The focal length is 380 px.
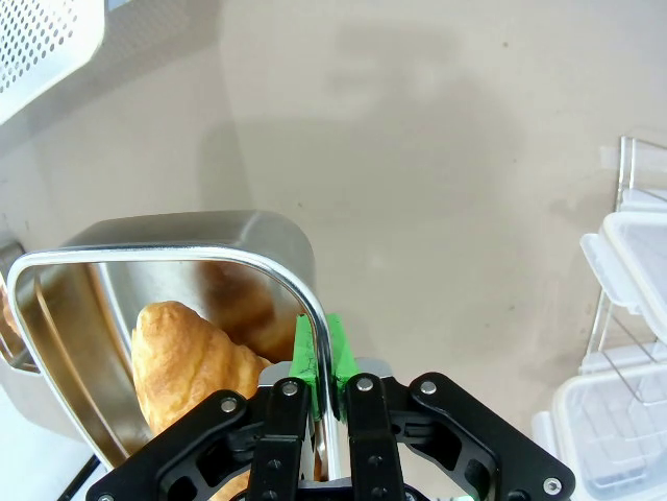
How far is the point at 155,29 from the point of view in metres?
0.25

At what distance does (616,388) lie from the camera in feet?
0.90

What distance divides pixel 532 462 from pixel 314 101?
0.26 meters

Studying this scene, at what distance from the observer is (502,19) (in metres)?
0.21

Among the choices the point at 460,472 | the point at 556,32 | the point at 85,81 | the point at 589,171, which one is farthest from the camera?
the point at 85,81

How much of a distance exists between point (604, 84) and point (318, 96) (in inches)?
8.83

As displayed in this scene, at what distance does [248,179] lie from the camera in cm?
29.3

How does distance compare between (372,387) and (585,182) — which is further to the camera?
(585,182)

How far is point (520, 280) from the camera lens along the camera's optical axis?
0.29 metres

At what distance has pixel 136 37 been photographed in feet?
0.84

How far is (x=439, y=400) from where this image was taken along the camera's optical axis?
0.317ft

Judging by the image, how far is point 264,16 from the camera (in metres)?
0.24

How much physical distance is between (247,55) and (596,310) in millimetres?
366

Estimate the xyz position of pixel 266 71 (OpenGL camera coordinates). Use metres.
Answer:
(-0.050, 0.139, -0.258)

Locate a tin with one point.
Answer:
(188,224)

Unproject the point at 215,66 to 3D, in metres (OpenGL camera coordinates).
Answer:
(-0.093, 0.150, -0.261)

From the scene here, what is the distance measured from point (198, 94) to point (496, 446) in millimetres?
301

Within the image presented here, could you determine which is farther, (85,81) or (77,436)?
(77,436)
